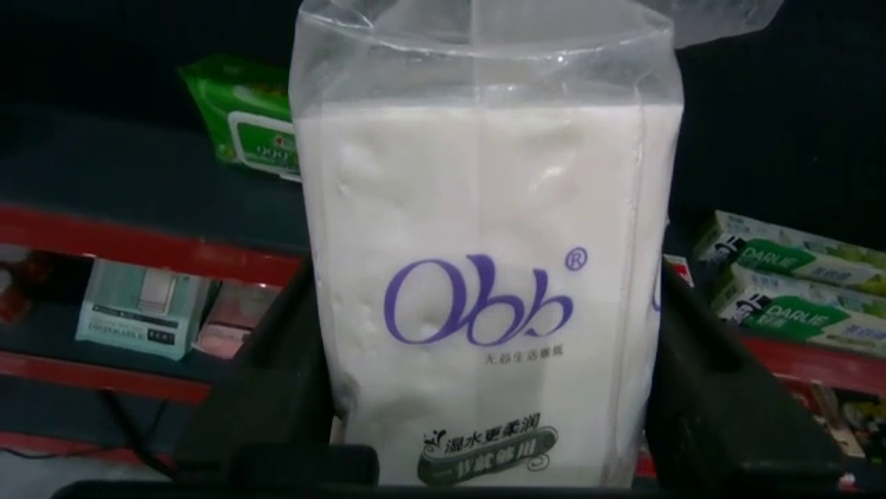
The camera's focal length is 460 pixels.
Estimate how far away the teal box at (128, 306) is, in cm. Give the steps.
Real size ≈ 18.3 cm
Edge pixels: (85, 297), (200, 321)
Size in pixels = √((200 - 85)² + (321 - 297)²) = 117 px
Distance from the camera = focal length × real size / size in pixels = 460 × 18.3 / 117 = 71.9 cm
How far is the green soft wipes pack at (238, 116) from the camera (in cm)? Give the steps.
Real size ≈ 10.7 cm
Edge pixels: (231, 55), (245, 165)
Size in pixels = √((245 - 231)² + (165 - 55)²) = 111 px
Distance from the camera = focal length × real size / size in pixels = 460 × 10.7 / 111 = 44.3 cm
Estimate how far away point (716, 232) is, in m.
0.501
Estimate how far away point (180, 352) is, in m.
0.756
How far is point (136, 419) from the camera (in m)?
1.026
